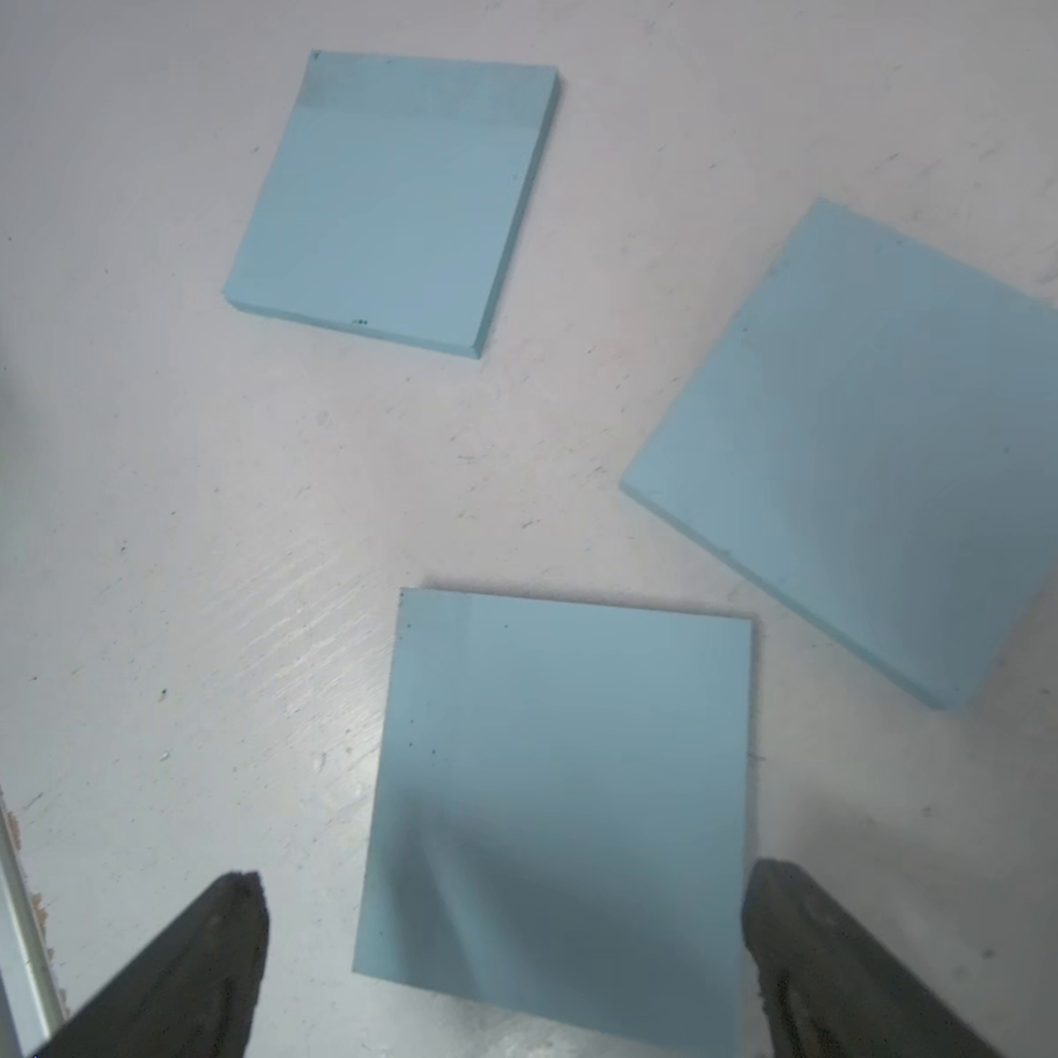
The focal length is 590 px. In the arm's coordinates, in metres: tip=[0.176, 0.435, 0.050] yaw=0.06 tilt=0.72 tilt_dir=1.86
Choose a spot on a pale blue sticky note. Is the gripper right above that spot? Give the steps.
Pale blue sticky note: pixel (562, 804)
Going straight down, the gripper lands at: (498, 843)
Gap right in the picture: about 0.014 m
Gap up in the picture: about 0.008 m
Picture right, in the arm's axes = (cos(yaw), sin(yaw)) = (cos(0.06), sin(0.06)) = (0.998, 0.060)
Picture up, in the arm's axes = (-sin(yaw), cos(yaw)) = (-0.060, 0.998)
Move = gap right * picture right + gap up * picture up = 0.014 * (0.998, 0.060) + 0.008 * (-0.060, 0.998) = (0.013, 0.009) m
New position = tip + move = (0.176, 0.435) + (0.013, 0.009) = (0.189, 0.444) m
Distance to move = sqrt(0.013^2 + 0.009^2) = 0.016 m
Lined up (within 0.02 m)? 0.016 < 0.02, so yes
